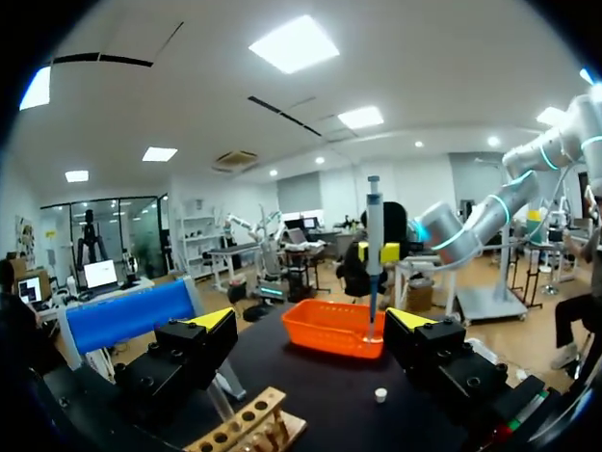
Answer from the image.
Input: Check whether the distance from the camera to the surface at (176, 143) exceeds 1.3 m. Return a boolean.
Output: true
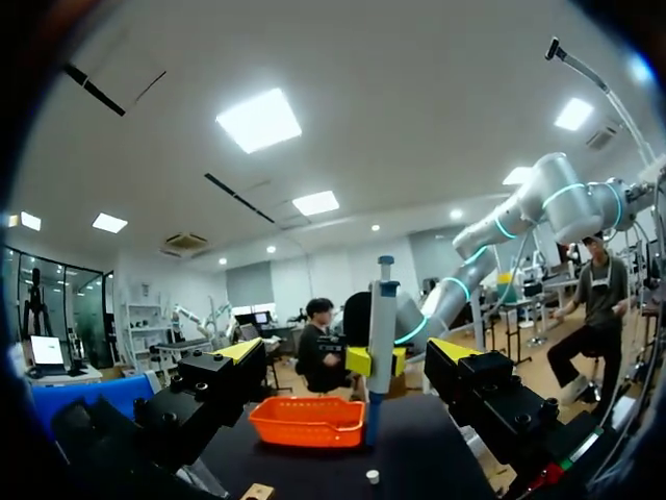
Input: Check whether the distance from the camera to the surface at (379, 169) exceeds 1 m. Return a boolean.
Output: true
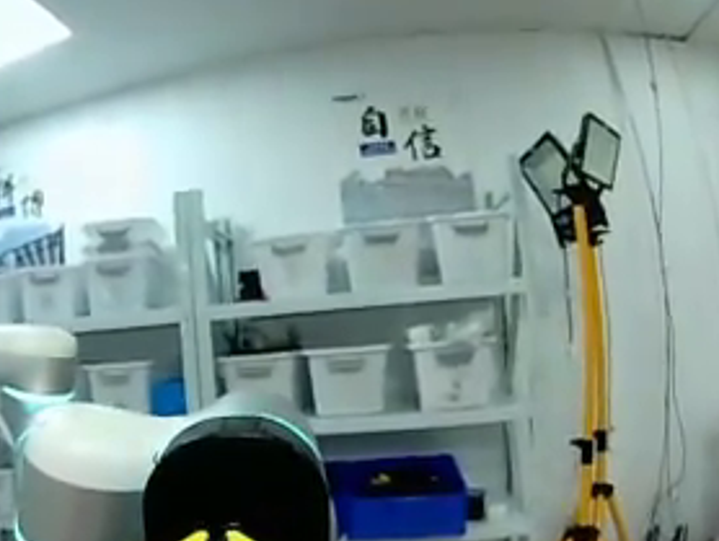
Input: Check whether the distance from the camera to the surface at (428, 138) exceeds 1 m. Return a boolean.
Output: true
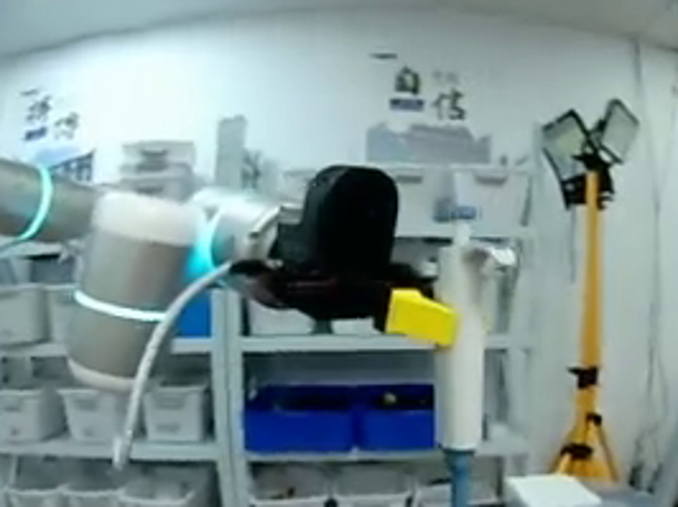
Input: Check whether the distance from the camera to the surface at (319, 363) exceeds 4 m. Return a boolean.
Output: false
